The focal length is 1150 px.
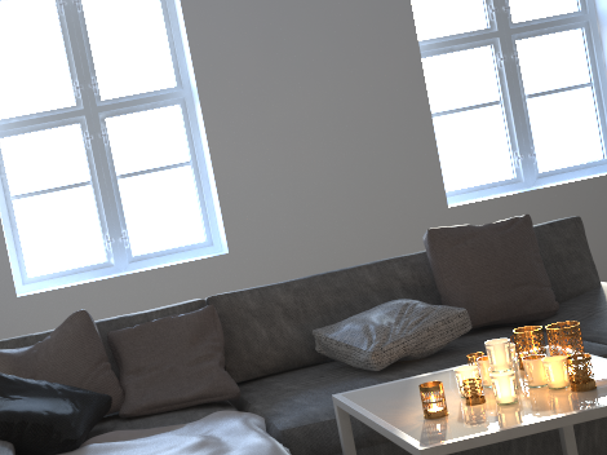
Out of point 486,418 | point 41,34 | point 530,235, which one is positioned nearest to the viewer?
point 486,418

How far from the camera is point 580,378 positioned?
2.88 meters

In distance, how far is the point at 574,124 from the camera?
23.6 feet

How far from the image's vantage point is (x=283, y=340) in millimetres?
4101

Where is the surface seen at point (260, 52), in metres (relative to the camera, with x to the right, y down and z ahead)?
(-0.25, -0.98, 6.44)

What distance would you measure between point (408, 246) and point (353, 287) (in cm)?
250

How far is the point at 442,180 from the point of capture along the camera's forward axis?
6721 mm

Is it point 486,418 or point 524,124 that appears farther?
point 524,124

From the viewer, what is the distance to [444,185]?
22.9 ft

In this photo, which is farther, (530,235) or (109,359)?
(530,235)

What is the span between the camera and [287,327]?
4.12 metres

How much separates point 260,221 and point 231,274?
34cm

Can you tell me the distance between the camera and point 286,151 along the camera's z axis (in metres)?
6.49

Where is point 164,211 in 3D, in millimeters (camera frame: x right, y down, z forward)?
(-803, -94, 6580)

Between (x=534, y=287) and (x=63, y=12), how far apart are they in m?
3.39

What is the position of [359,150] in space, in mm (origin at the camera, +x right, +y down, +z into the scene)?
(313, -436, 6595)

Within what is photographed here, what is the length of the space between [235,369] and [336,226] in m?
2.58

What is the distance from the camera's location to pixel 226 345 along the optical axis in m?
4.10

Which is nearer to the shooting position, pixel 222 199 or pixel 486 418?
pixel 486 418

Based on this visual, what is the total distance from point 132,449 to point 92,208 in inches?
133

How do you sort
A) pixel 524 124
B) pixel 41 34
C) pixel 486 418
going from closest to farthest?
pixel 486 418, pixel 41 34, pixel 524 124

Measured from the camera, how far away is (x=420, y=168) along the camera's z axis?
6686 mm

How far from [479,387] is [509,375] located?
6.3 inches
